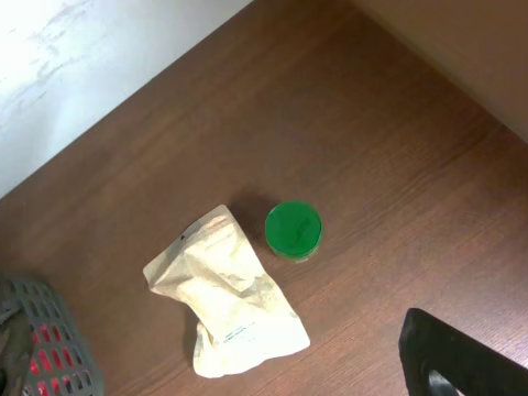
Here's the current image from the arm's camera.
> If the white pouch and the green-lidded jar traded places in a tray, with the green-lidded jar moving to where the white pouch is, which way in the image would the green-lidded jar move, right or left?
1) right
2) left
2
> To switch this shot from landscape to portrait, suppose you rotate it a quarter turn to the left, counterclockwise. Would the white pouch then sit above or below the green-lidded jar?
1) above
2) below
2
